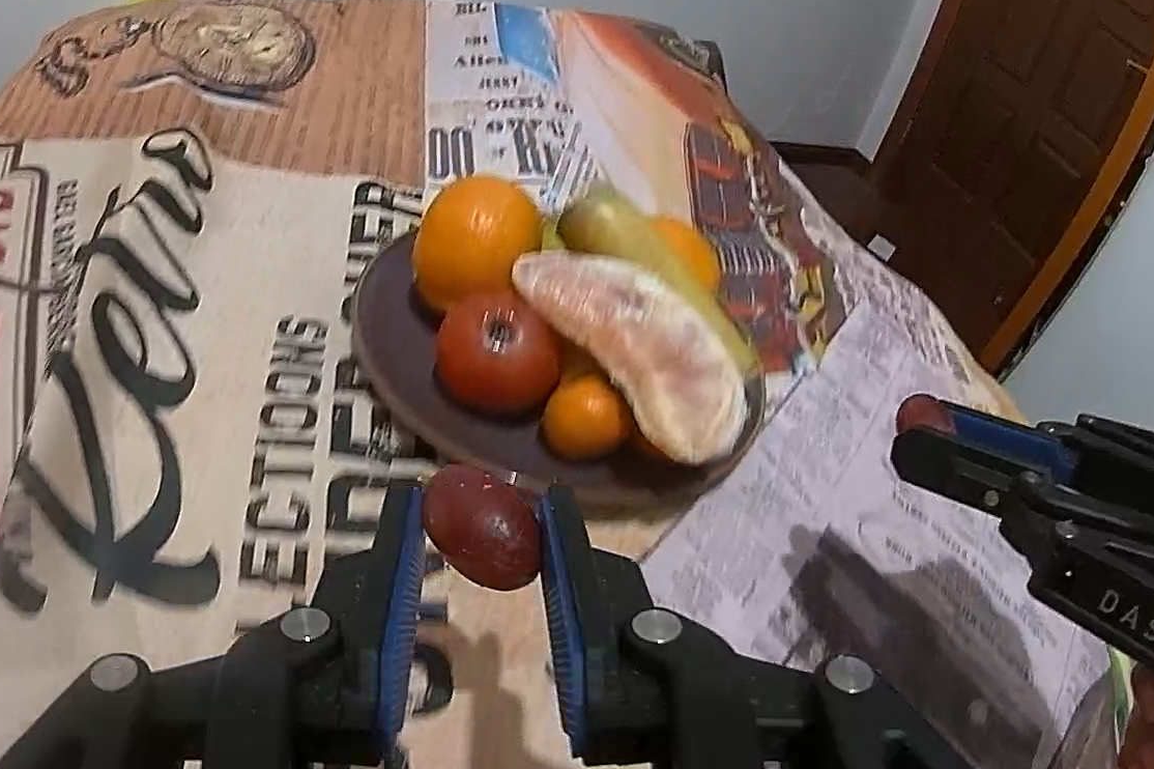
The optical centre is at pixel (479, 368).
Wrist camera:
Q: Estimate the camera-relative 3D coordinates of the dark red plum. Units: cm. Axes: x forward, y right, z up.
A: (10.8, 0.0, -3.2)
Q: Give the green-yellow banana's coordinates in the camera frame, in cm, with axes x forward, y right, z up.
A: (25.3, 5.3, 4.5)
